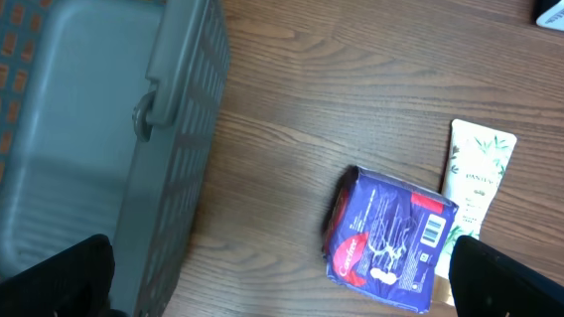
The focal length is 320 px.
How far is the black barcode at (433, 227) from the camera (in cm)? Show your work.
True size ≈ 3.2 cm
Endpoints: (427, 245), (437, 217)
Size in the image = √((437 - 427)² + (245 - 217)²) = 30 px
Distance = focal length × true size / size in the image = 320 × 3.2 / 30 = 34.1 cm
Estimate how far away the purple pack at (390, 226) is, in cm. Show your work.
True size ≈ 13.0 cm
Endpoints: (369, 296), (404, 182)
Size in the image = √((404 - 369)² + (296 - 182)²) = 119 px
Distance = focal length × true size / size in the image = 320 × 13.0 / 119 = 35.0 cm
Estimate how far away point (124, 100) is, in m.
0.415
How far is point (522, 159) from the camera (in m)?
0.401
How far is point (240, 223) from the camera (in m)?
0.413
